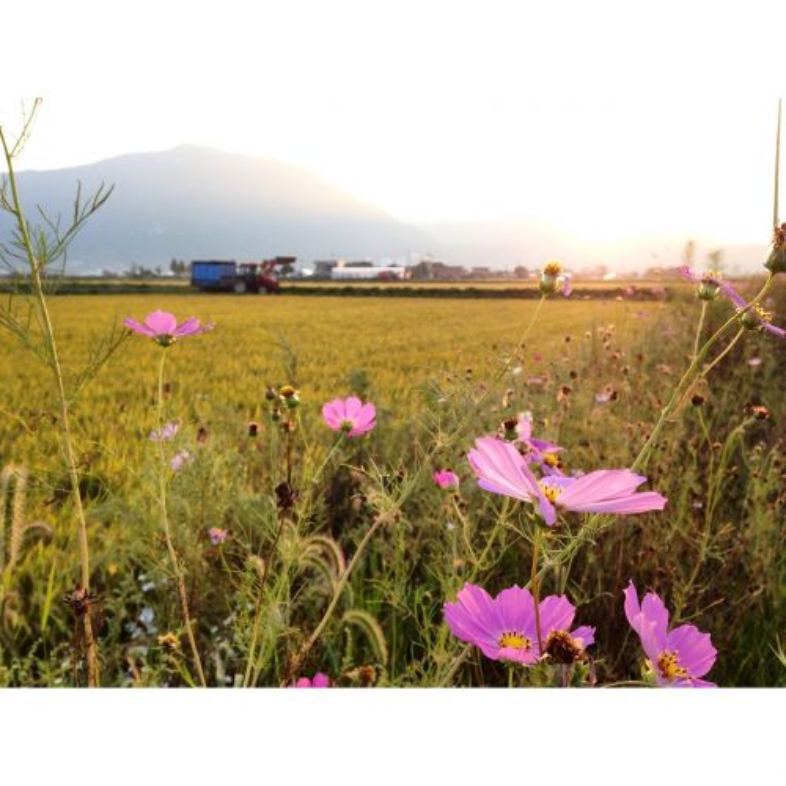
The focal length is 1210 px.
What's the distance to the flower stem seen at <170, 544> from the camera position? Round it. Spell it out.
one hundred ten centimetres

